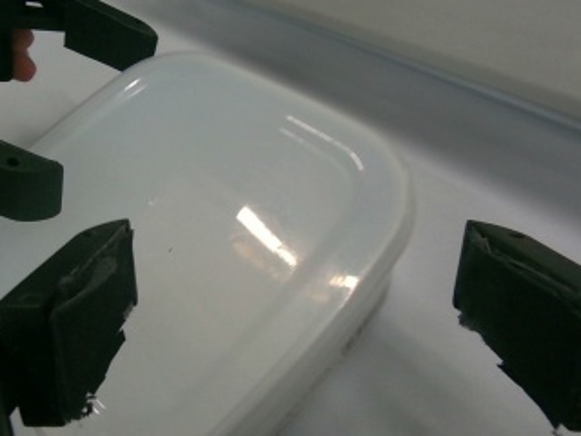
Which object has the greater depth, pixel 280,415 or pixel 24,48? Pixel 24,48
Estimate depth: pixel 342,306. Around 15.2 centimeters
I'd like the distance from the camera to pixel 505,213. Around 16.3 centimeters
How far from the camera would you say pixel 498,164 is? Around 17.5 centimeters
